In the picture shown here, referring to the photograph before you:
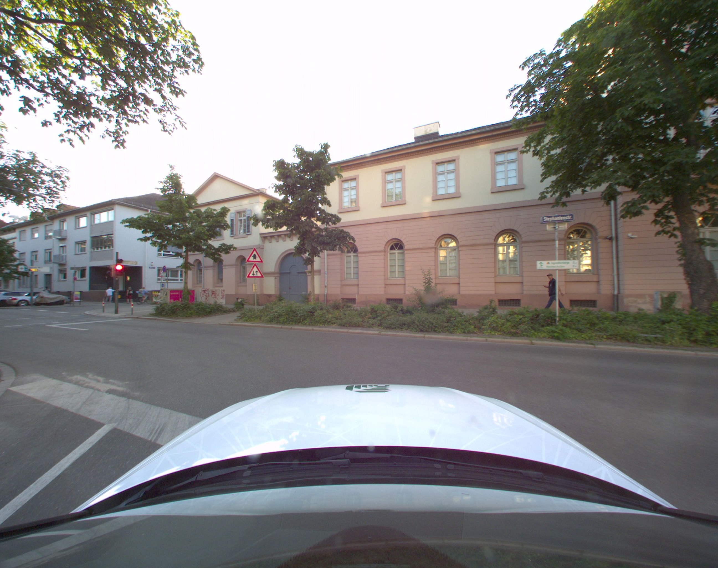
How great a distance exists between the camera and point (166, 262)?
33.3 metres

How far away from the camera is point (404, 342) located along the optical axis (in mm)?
7745

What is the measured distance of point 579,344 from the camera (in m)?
7.06

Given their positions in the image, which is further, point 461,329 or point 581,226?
point 581,226

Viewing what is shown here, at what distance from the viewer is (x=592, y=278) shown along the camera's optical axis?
12.6 m

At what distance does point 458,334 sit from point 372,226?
10101 millimetres

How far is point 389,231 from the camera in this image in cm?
1647

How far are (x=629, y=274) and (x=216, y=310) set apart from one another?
21.0m

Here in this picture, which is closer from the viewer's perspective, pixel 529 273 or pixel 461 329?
pixel 461 329

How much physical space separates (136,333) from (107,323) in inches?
219

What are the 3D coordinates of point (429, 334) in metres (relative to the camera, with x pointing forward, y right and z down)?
(8.68, 2.11, 1.67)

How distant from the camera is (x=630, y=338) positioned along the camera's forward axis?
281 inches

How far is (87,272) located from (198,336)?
34179mm

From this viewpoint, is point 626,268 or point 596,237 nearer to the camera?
point 626,268

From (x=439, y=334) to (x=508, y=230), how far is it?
339 inches

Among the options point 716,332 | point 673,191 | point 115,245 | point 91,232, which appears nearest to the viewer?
point 716,332

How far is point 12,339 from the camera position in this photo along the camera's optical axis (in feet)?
29.8

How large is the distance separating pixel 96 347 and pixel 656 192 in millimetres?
15129

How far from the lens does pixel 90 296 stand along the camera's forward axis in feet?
99.8

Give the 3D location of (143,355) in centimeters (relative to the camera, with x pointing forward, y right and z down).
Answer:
(640, -526, 172)

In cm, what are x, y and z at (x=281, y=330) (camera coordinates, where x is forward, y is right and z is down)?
(1049, -321, 184)

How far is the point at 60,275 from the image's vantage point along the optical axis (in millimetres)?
33971

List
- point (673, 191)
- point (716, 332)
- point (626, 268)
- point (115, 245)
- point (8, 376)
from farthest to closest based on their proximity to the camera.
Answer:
1. point (115, 245)
2. point (626, 268)
3. point (673, 191)
4. point (716, 332)
5. point (8, 376)
